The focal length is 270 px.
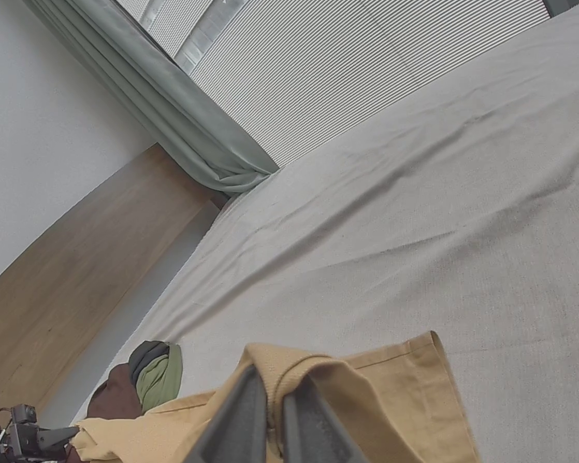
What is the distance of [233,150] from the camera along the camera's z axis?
1.15 metres

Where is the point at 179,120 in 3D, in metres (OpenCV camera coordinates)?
(-0.482, -0.487, 1.073)

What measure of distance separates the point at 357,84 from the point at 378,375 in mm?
1000

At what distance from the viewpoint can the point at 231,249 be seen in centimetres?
78.0

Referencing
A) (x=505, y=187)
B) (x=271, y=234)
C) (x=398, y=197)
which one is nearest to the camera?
(x=505, y=187)

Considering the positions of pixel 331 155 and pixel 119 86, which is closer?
pixel 331 155

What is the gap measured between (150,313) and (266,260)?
1.812 feet

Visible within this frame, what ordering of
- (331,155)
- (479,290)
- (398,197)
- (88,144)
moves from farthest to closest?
(88,144) > (331,155) > (398,197) > (479,290)

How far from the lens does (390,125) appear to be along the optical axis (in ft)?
2.22

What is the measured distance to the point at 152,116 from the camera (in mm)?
1056

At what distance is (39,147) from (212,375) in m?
1.16

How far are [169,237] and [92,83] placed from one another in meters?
0.92

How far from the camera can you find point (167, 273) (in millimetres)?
1040

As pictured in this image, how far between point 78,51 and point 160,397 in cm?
152.1

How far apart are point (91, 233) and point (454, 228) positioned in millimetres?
1107

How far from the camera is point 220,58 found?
993mm

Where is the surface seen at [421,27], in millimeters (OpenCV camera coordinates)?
(465, -692, 729)

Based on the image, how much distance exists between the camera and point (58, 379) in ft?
2.06

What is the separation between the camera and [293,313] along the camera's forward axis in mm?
377

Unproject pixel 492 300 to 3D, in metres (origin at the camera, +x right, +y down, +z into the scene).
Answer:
(0.176, 0.060, 0.198)

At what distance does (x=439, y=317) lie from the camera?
0.740 feet

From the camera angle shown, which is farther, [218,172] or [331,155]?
[218,172]

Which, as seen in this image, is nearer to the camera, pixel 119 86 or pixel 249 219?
pixel 249 219
